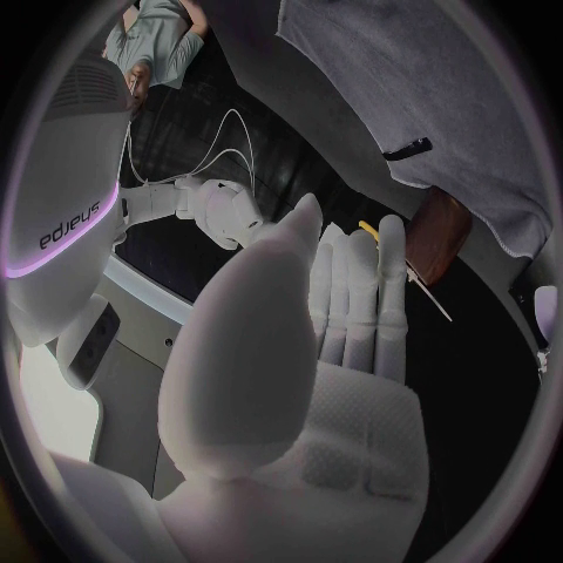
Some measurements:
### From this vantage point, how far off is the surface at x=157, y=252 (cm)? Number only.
114.9

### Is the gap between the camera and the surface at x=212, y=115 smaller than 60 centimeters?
nope

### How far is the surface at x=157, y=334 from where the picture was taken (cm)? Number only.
119.7

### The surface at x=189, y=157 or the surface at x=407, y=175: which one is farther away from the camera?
surface at x=189, y=157

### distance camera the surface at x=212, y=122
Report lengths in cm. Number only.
83.9

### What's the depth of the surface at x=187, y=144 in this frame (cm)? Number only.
87.7

